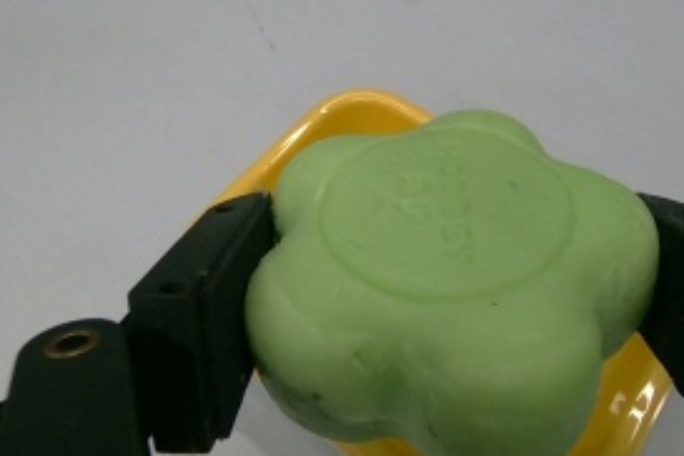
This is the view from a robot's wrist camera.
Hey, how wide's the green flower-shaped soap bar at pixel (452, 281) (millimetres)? The green flower-shaped soap bar at pixel (452, 281): about 53 millimetres.
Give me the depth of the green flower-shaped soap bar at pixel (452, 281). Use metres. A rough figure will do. It's 0.07 metres away.
